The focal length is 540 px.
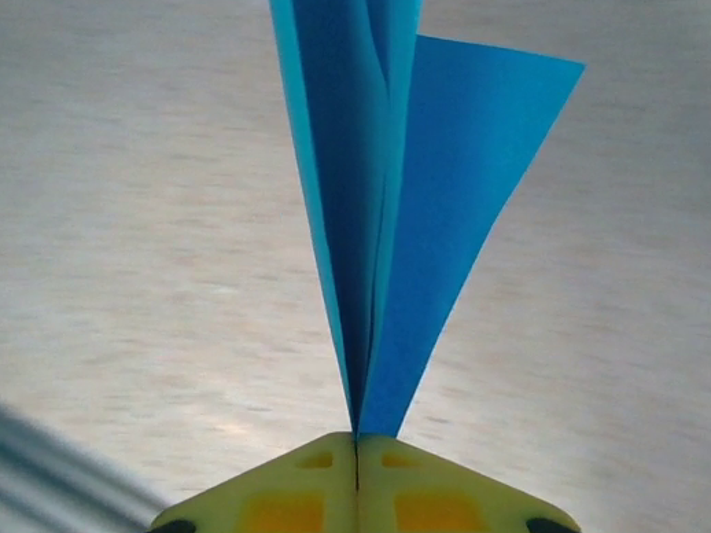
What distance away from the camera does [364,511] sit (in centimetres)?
6.6

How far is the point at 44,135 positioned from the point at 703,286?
37.5cm

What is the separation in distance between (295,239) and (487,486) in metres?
0.23

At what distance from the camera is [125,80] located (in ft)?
1.04

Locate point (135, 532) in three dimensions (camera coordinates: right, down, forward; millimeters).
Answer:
(-128, 154, 308)

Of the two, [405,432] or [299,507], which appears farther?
[405,432]

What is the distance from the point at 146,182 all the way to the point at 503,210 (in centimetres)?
20.2

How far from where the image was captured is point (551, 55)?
26.3 centimetres

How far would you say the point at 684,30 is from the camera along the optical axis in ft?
0.82

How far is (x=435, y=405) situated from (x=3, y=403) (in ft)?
0.88

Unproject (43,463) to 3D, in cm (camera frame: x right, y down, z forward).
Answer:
(-19.1, 12.0, 32.4)

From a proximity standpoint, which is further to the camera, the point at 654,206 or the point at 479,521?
the point at 654,206

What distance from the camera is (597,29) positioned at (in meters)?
0.26

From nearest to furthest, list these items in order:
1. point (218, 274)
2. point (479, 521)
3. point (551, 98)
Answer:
point (479, 521) < point (551, 98) < point (218, 274)

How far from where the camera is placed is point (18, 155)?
0.34 m

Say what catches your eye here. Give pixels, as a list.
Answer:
- folded layers (368, 202)

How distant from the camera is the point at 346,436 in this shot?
89 millimetres

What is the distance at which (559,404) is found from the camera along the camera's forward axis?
25.8 cm
